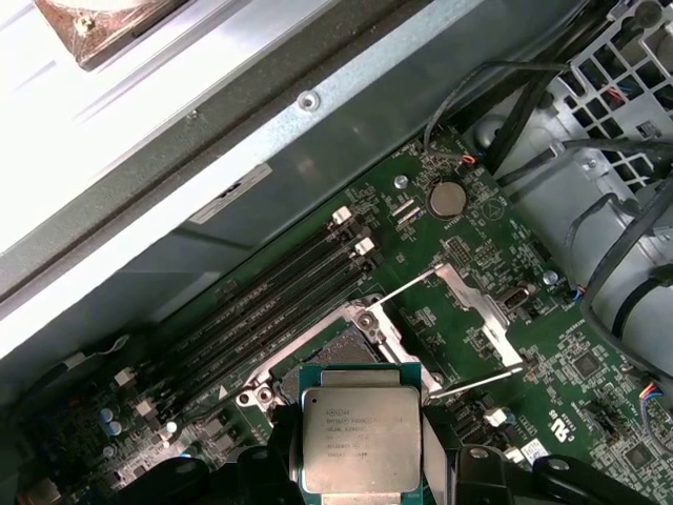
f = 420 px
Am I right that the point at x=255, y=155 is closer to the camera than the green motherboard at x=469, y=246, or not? yes
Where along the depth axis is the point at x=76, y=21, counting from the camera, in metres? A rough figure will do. 0.26 metres
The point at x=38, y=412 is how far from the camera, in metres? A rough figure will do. 0.24 metres
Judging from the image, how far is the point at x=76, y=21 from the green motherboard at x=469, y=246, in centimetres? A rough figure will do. 28 centimetres
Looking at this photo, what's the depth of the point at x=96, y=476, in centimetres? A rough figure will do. 24 centimetres
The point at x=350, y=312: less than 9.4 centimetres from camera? no
